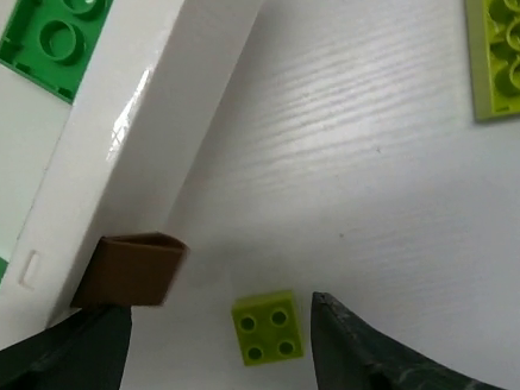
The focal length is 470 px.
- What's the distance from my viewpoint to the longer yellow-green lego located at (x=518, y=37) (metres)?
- 0.199 m.
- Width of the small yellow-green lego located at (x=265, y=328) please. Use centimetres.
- 3.2 cm.
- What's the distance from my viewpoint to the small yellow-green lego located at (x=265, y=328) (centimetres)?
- 23.5 cm.
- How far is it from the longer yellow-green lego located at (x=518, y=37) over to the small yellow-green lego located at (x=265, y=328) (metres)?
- 0.173 m.
